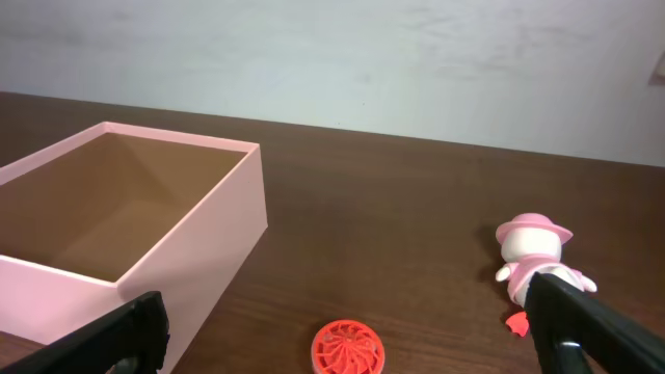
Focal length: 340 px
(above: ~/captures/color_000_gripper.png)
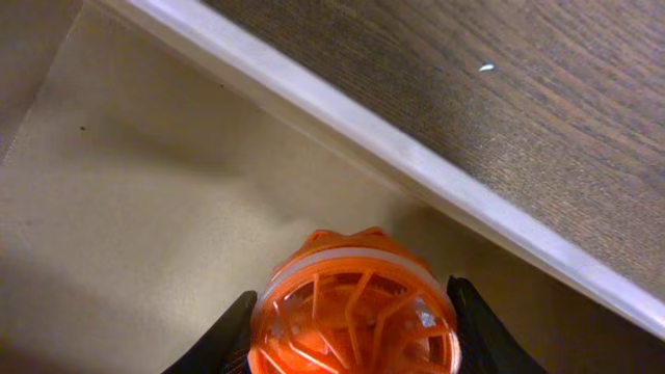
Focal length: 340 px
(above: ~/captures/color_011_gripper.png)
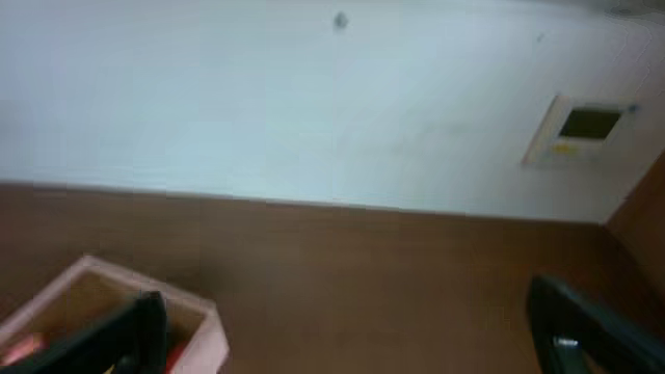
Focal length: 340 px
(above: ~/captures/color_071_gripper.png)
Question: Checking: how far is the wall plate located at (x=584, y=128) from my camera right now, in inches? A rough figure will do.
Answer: 21 inches

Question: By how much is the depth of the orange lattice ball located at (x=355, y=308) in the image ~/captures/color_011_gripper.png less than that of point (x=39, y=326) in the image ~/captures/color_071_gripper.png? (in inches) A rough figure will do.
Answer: 11 inches

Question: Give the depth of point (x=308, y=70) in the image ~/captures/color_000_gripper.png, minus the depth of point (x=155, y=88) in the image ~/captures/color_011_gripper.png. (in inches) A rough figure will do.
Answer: 18 inches

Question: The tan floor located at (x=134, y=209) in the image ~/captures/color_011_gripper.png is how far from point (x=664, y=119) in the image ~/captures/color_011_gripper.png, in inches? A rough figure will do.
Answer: 9 inches

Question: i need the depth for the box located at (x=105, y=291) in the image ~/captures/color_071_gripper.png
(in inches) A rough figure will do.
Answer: 17 inches

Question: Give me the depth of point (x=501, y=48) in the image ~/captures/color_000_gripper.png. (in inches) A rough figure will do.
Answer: 20 inches

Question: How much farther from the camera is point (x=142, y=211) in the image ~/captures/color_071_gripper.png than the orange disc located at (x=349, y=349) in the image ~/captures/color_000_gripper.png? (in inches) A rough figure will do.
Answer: 16 inches

